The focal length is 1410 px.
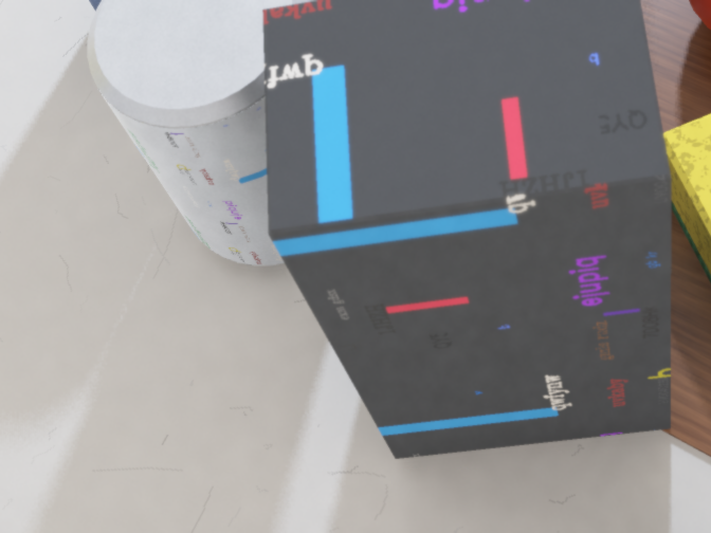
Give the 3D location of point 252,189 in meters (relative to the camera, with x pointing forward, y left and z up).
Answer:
(0.475, 0.035, 0.026)

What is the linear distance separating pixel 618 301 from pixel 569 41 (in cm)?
7.7

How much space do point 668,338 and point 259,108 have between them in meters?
0.143

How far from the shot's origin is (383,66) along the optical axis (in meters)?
0.346

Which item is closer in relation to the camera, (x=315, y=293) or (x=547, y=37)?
(x=547, y=37)

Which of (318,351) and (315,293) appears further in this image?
(318,351)

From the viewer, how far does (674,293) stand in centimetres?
49.5

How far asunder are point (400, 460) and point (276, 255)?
89 mm

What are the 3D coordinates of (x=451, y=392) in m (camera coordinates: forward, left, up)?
(0.433, -0.029, -0.039)

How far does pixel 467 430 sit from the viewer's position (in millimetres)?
465

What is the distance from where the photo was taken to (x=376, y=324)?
1.258ft

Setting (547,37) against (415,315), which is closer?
(547,37)

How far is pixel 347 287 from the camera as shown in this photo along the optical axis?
0.361m

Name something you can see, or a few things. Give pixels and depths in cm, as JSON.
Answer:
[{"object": "box", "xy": [476, 213], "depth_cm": 32.9}]

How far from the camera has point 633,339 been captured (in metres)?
0.403

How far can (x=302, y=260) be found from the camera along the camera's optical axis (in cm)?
34.7

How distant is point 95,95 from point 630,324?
0.280 m

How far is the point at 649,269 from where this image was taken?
0.361m
